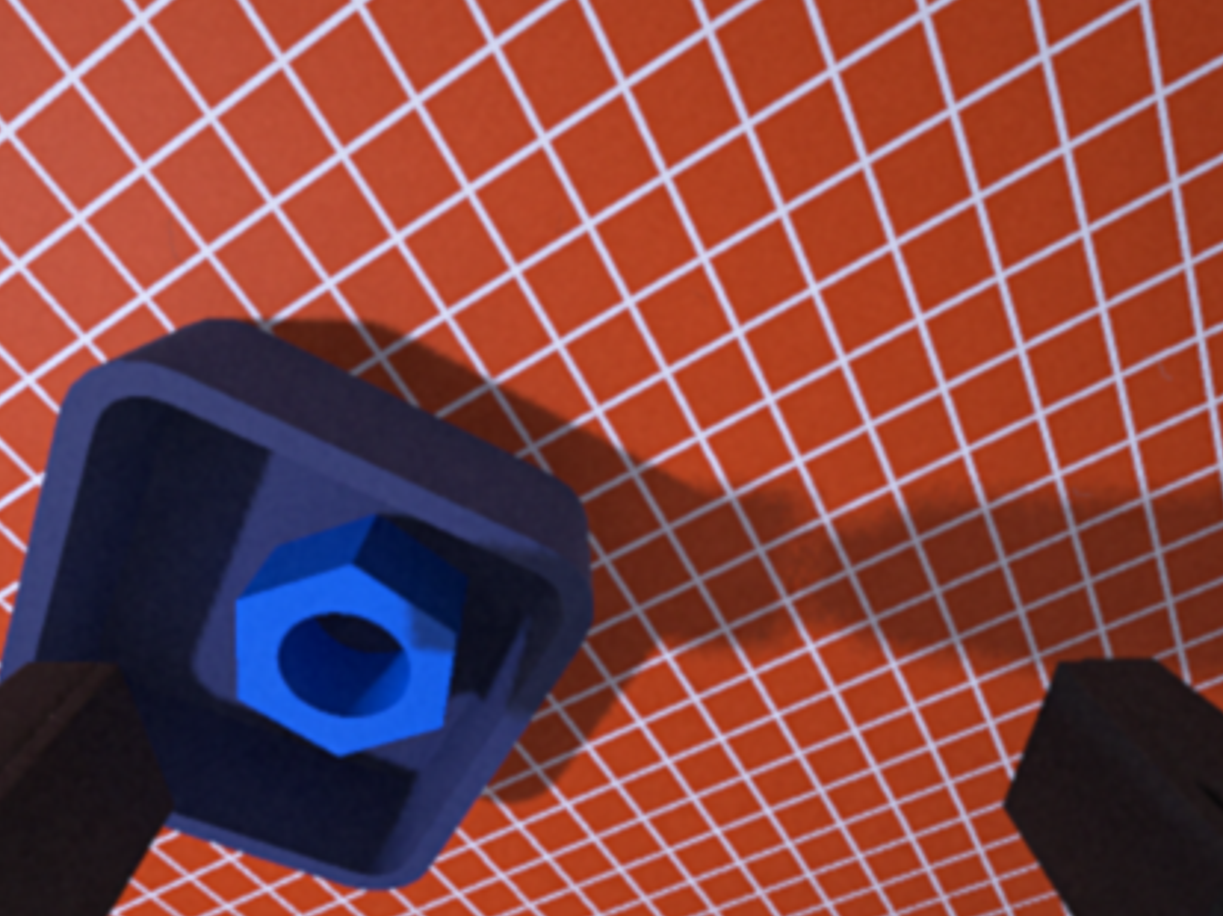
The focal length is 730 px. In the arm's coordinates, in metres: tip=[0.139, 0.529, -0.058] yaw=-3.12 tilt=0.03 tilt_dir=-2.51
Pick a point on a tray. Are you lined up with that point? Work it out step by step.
Tray: pixel (202, 527)
Going straight down, the gripper lands at: (578, 583)
Offset right in the image ≈ -0.073 m
Offset up in the image ≈ -0.001 m
Image right, in the arm's axes = (cos(yaw), sin(yaw)) = (cos(-3.12), sin(-3.12)) = (-1.000, -0.022)
Image up, in the arm's axes = (-sin(yaw), cos(yaw)) = (0.022, -1.000)
Move = offset right × image right + offset up × image up = -0.073 × (-1.000, -0.022) + (-0.001) × (0.022, -1.000) = (0.073, 0.003) m
New position = tip + move = (0.139, 0.529) + (0.073, 0.003) = (0.212, 0.532) m
Length of the move = √(0.073² + 0.003²) = 0.073 m
Lined up (within 0.02 m)? 0.073 ≥ 0.02, so no
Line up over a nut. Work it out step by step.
Nut: pixel (332, 672)
Going straight down, the gripper lands at: (578, 583)
Offset right in the image ≈ -0.050 m
Offset up in the image ≈ -0.031 m
Image right, in the arm's axes = (cos(yaw), sin(yaw)) = (cos(-3.12), sin(-3.12)) = (-1.000, -0.022)
Image up, in the arm's axes = (-sin(yaw), cos(yaw)) = (0.022, -1.000)
Move = offset right × image right + offset up × image up = -0.050 × (-1.000, -0.022) + (-0.031) × (0.022, -1.000) = (0.049, 0.032) m
New position = tip + move = (0.139, 0.529) + (0.049, 0.032) = (0.188, 0.561) m
Length of the move = √(0.049² + 0.032²) = 0.059 m
Lined up already (within 0.02 m)? 0.059 ≥ 0.02, so no
